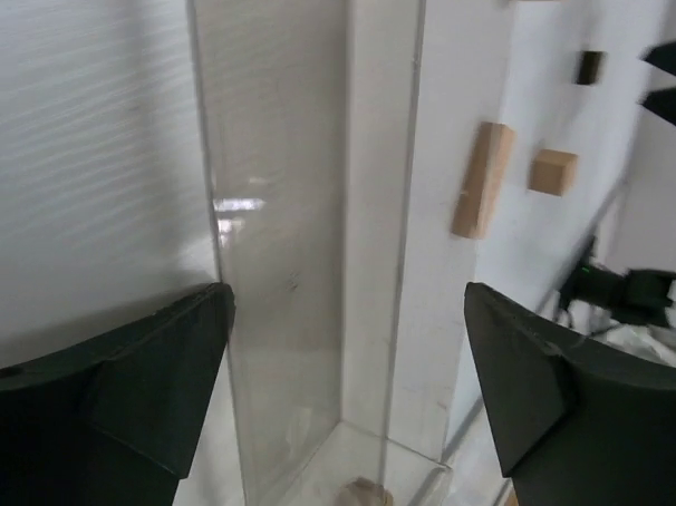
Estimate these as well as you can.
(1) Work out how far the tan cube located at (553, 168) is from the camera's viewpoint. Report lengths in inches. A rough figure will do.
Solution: About 15 inches
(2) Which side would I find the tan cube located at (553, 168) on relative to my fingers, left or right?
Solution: Right
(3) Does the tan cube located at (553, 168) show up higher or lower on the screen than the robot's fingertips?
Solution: Higher
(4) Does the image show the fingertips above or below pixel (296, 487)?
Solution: Above
